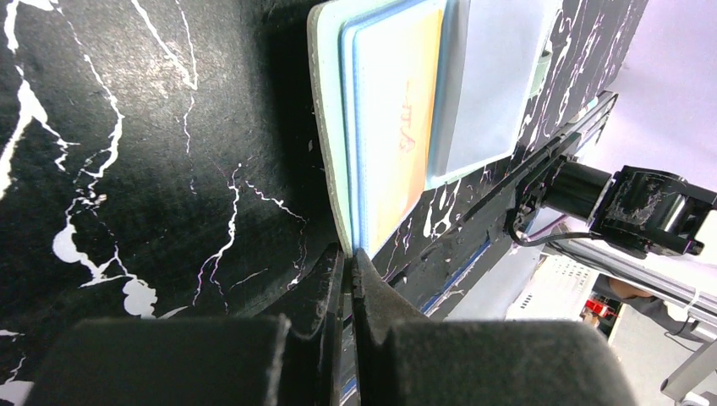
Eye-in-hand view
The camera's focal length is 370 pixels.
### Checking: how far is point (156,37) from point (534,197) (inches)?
16.7 inches

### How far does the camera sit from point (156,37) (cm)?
8.0 centimetres

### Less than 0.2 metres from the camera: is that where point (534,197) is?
No

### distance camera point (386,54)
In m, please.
0.114 metres

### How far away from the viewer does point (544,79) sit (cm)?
29.6 centimetres

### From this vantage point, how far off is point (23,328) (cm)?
8.4 centimetres

